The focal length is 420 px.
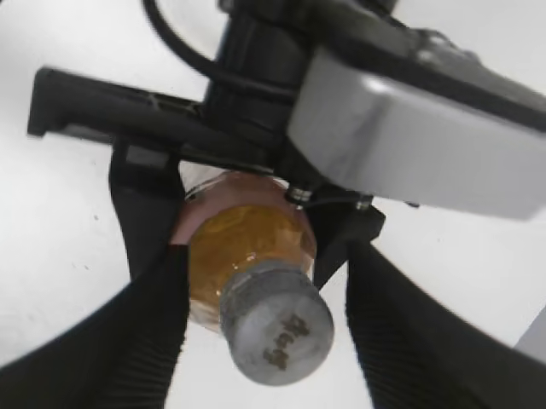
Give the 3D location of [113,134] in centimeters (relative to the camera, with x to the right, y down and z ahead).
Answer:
(-5.0, -1.7, 13.0)

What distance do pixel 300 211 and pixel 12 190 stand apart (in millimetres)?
219

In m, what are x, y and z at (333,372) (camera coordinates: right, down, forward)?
(0.054, 0.169, 0.387)

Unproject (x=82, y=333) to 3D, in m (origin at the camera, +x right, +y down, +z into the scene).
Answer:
(-0.035, 0.026, 0.076)

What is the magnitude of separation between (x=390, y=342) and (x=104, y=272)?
268 mm

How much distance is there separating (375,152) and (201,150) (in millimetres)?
77

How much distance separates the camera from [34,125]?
12.7cm

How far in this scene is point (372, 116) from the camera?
6.9cm

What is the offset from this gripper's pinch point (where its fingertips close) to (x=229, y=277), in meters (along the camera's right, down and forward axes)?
(-0.012, 0.001, 0.003)

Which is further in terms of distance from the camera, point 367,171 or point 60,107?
point 60,107

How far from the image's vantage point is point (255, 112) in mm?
124

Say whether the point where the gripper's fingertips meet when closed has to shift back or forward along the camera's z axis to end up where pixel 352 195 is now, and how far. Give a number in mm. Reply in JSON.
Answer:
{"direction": "forward", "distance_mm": 43}

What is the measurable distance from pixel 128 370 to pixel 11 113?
0.253 metres

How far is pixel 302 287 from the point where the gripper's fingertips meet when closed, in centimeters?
1.4

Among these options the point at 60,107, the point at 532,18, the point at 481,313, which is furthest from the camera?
the point at 481,313

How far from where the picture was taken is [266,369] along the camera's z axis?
4.25 inches

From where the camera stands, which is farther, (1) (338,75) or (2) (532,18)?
(2) (532,18)

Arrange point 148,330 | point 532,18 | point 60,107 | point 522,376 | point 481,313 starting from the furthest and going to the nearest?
1. point 481,313
2. point 532,18
3. point 60,107
4. point 148,330
5. point 522,376

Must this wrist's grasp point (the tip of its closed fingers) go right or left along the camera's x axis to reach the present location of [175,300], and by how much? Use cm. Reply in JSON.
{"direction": "left", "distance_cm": 2.3}

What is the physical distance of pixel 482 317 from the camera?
421mm

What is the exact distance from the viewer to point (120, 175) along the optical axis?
0.427 feet

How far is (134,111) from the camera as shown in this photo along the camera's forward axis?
126 mm

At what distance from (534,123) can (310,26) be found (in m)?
0.058

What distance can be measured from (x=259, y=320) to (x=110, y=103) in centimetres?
7.7

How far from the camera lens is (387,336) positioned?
0.087m

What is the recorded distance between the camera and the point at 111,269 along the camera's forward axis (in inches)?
12.12
